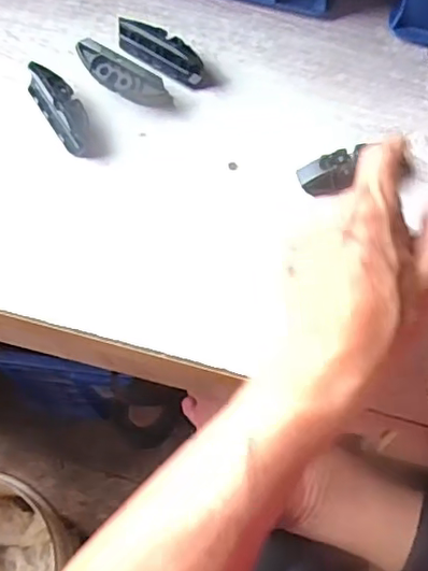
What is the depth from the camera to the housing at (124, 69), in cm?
42.3
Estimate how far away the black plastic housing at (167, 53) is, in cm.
43.5
